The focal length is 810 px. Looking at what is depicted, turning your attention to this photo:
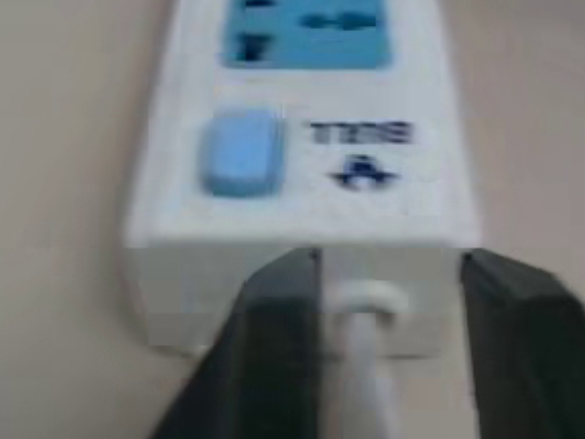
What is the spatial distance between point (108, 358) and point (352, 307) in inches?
1.85

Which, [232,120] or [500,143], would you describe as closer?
[232,120]

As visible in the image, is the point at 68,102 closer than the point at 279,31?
No

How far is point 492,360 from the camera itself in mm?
84

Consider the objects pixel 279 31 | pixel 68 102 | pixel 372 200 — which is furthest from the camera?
pixel 68 102

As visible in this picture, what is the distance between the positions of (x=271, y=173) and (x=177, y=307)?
1.14 inches

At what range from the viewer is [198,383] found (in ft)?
0.24

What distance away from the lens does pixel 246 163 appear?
0.13 metres

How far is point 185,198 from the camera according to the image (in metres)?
0.13

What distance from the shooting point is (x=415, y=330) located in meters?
0.14

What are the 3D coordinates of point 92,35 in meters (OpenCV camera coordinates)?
(-0.053, -0.048, 0.212)

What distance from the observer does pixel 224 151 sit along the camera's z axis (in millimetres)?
134

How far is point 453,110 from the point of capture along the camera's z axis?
14.8 centimetres

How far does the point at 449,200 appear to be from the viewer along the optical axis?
0.13m

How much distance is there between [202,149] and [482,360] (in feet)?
0.22

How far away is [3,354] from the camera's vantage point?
0.487 feet

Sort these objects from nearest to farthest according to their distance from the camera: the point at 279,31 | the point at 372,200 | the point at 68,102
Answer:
the point at 372,200 → the point at 279,31 → the point at 68,102

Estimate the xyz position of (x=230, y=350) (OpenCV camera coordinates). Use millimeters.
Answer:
(-6, 12, 76)

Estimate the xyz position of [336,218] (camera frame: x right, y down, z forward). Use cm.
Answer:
(0.7, 0.0, 12.9)

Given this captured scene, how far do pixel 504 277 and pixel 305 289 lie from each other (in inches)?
0.87
